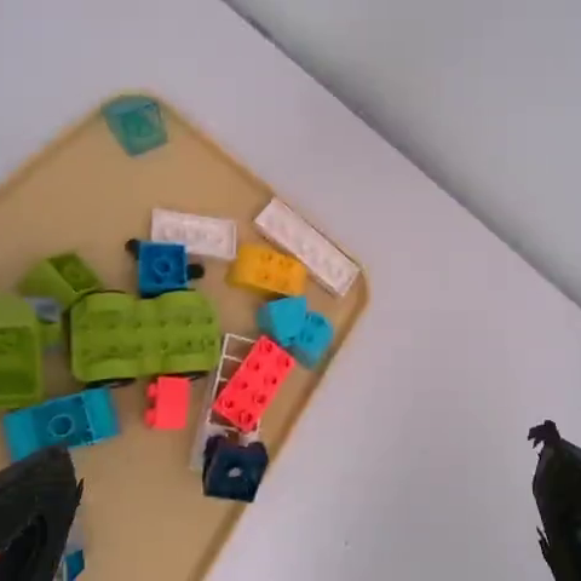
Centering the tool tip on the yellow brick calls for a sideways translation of 34 millimetres left.
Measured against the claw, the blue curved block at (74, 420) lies left.
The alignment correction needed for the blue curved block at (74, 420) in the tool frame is 141 millimetres left and 122 millimetres down.
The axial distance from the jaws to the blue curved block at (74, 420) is 153 millimetres.
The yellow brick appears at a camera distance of 368 millimetres.
